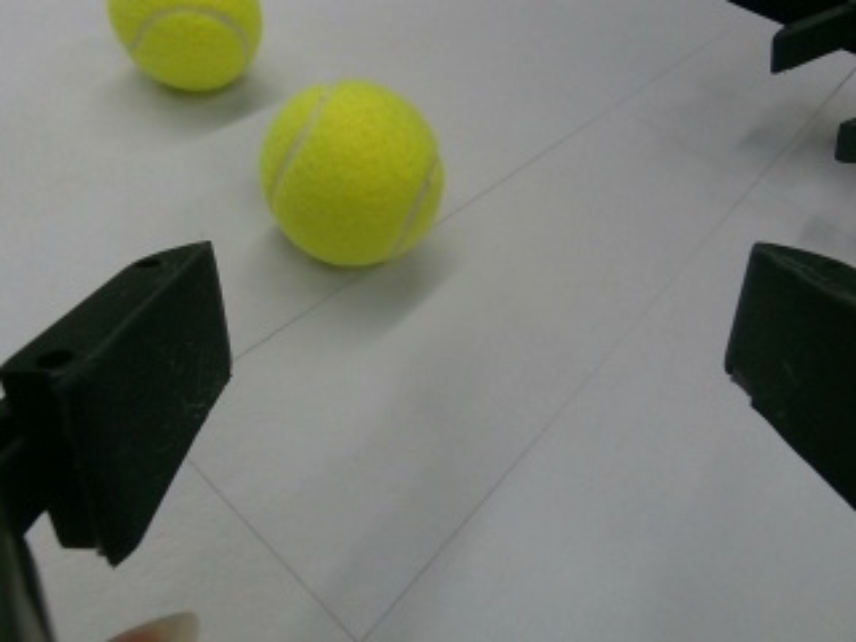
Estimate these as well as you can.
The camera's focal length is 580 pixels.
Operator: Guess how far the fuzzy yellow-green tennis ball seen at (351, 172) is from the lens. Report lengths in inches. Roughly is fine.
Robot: About 7 inches.
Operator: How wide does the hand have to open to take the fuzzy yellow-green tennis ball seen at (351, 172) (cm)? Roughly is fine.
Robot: I'd say 6 centimetres.
